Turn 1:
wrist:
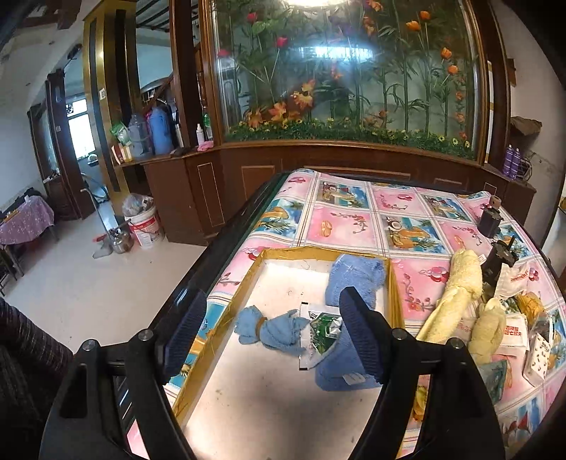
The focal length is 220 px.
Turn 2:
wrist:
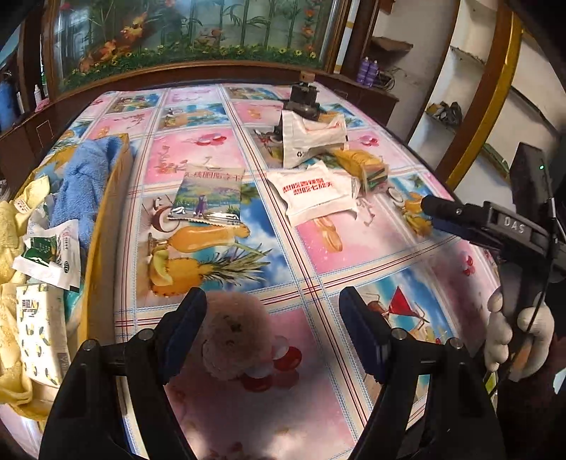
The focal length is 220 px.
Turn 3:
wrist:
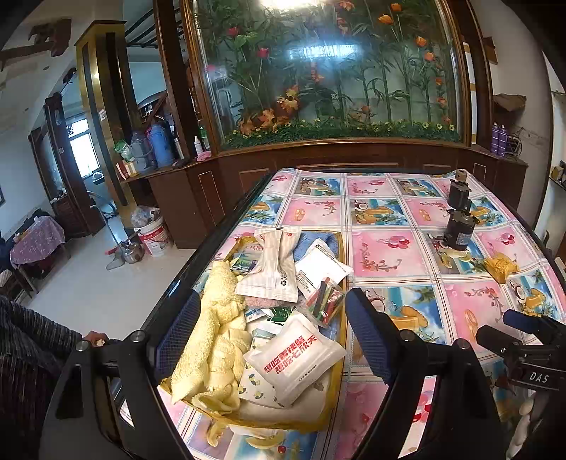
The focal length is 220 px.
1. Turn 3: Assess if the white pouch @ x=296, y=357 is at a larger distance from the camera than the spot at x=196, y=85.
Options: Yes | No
No
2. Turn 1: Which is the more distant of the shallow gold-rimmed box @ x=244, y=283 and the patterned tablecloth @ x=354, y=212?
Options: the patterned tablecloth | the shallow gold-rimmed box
the patterned tablecloth
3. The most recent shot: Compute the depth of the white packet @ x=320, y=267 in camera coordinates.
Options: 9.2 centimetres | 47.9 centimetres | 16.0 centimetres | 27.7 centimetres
27.7 centimetres
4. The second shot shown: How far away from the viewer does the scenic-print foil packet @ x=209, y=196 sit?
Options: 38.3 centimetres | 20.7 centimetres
20.7 centimetres
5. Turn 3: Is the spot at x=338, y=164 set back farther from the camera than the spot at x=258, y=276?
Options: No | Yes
Yes
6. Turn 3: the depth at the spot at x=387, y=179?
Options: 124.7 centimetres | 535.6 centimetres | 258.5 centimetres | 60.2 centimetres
60.2 centimetres
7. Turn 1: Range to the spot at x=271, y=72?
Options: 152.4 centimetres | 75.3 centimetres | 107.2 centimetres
107.2 centimetres
